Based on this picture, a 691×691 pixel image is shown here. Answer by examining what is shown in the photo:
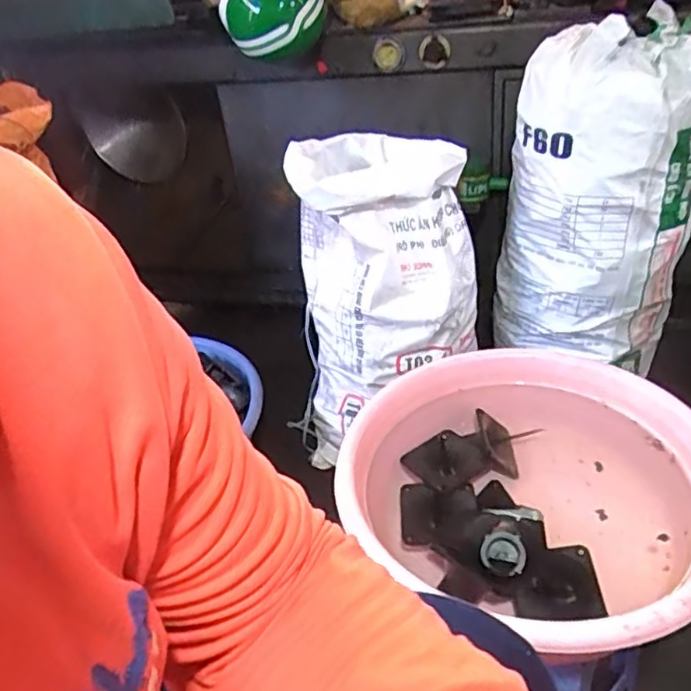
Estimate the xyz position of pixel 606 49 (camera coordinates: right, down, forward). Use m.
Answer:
(0.513, -0.582, 1.210)

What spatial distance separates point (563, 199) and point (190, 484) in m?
1.18

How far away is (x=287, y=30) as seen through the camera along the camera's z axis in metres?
1.56

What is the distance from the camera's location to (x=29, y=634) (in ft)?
0.59

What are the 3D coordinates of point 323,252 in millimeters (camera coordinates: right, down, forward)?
(-48, -206, 1366)

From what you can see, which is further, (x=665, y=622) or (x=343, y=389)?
(x=343, y=389)

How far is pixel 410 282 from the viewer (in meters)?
1.30

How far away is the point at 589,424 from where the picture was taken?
82.0cm

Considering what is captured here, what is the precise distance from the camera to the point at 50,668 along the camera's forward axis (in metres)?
0.18

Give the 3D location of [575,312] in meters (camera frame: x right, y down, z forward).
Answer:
(0.501, -0.071, 1.350)

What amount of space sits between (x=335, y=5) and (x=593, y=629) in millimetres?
1715

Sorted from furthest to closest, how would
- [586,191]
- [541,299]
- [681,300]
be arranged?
1. [681,300]
2. [541,299]
3. [586,191]

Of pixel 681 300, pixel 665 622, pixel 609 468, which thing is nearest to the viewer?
pixel 665 622

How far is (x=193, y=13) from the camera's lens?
1.81 m

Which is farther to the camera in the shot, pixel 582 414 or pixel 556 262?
pixel 556 262

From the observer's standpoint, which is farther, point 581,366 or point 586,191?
point 586,191

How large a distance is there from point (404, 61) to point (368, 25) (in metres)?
0.20

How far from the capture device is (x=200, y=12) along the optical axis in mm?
1794

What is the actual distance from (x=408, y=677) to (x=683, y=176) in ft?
3.99

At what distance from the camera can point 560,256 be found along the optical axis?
1316 millimetres

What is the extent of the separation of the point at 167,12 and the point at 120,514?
1.85 metres

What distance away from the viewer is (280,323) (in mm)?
2201

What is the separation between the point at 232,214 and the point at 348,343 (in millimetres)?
1041
